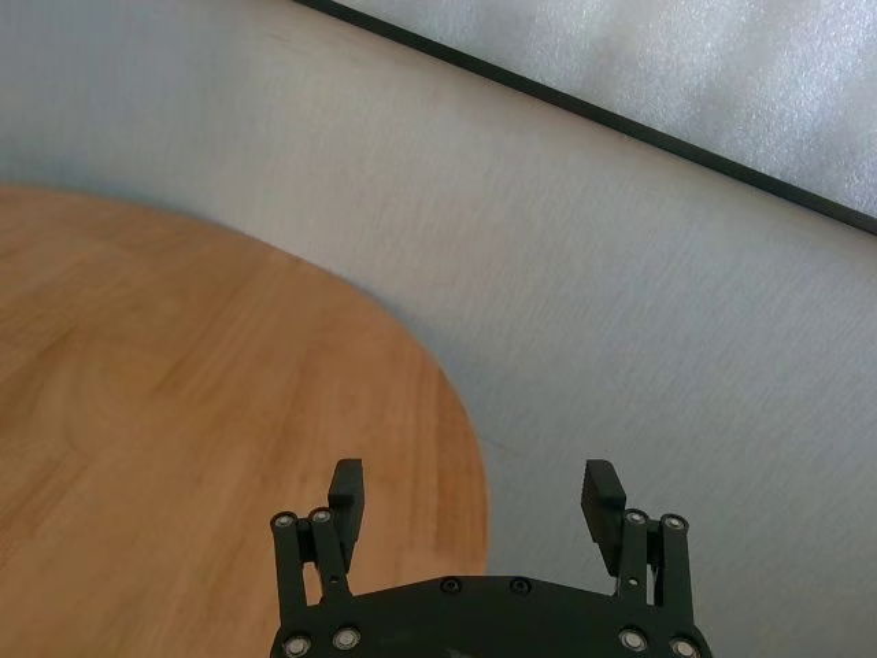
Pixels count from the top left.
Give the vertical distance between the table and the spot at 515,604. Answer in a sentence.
Measured up from the table, the spot at 515,604 is at 16.5 cm.
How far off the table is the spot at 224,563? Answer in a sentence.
The spot at 224,563 is 0.0 cm above the table.
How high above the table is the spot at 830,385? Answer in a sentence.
Measured up from the table, the spot at 830,385 is at 10.0 cm.
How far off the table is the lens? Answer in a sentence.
The lens's height over the table is 25.1 cm.
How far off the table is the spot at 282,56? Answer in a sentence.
Relative to the table, the height of the spot at 282,56 is 18.9 cm.
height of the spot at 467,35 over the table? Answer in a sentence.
Relative to the table, the height of the spot at 467,35 is 26.1 cm.
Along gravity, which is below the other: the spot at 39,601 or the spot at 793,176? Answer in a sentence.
The one that's lower is the spot at 39,601.
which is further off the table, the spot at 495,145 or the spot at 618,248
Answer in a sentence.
The one that's higher is the spot at 495,145.
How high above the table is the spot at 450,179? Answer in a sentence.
The spot at 450,179 is 14.1 cm above the table.
